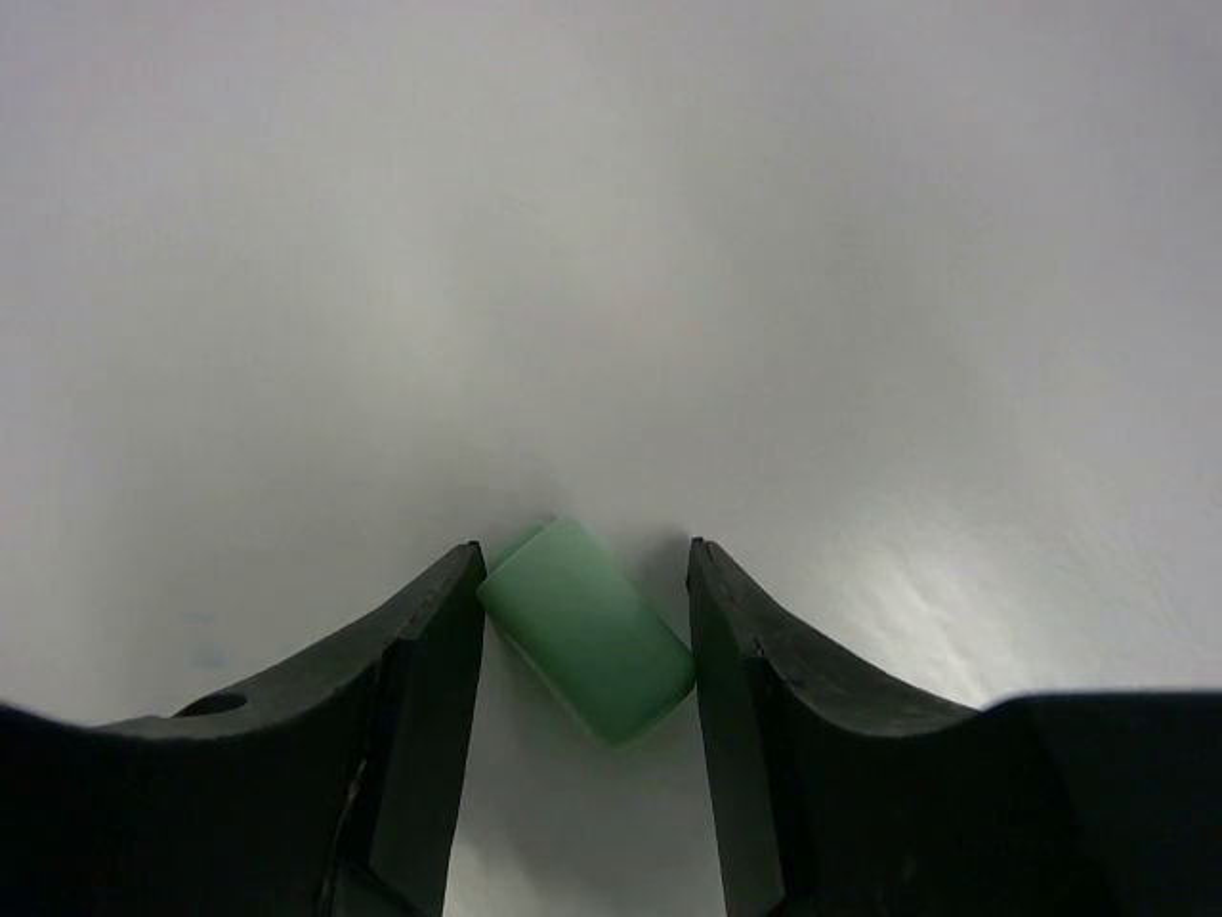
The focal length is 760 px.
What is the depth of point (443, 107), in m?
0.167
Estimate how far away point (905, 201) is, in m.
0.162
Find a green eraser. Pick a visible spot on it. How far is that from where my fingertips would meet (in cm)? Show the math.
Where the fingertips would meet: pixel (588, 562), depth ≈ 14.9 cm
Green eraser: pixel (587, 631), depth ≈ 13.0 cm
Forward = object depth - fingertip depth = 13.0 - 14.9 = -1.9 cm
Right of the fingertips ≈ 0.0 cm
Down from the fingertips ≈ 0.9 cm
Total distance = √(forward² + right² + down²) = √((-1.9)² + 0.0² + 0.9²) = 2.1 cm
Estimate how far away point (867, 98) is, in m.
0.166
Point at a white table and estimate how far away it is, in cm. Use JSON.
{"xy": [611, 230], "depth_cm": 16.2}
